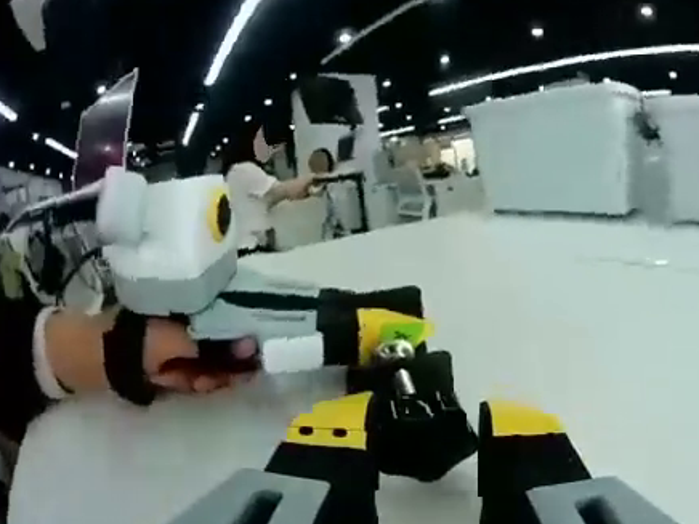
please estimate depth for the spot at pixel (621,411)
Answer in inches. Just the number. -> 4.4
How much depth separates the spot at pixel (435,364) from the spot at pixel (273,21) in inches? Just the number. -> 118.2
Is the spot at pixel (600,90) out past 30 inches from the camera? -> No.
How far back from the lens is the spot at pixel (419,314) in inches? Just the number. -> 7.6
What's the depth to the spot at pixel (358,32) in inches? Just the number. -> 136.9
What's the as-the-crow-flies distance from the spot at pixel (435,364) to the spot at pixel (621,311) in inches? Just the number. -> 7.1
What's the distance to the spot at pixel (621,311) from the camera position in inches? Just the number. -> 7.9
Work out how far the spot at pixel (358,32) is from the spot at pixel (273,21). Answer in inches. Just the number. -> 42.4
